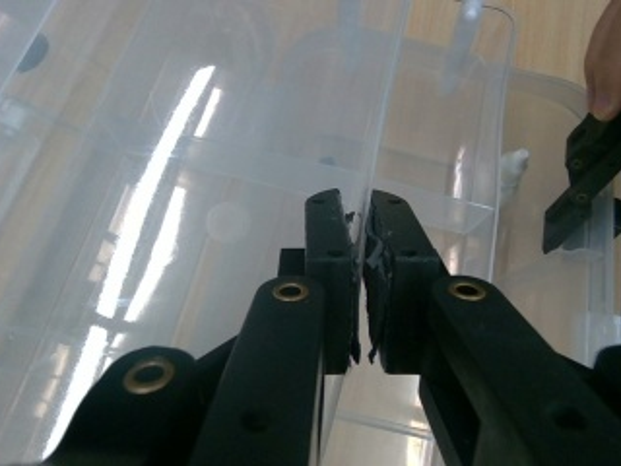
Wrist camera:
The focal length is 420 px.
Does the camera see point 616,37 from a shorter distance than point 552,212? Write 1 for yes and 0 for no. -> 1
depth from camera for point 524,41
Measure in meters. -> 0.377m
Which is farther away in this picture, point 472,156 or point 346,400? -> Point 472,156
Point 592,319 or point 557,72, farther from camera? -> Point 557,72
